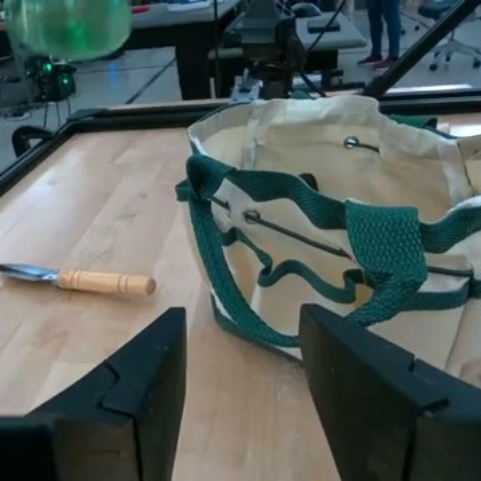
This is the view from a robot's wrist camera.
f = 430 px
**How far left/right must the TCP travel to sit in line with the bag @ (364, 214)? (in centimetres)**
right by 4.8

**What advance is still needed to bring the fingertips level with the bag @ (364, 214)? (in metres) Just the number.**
0.051

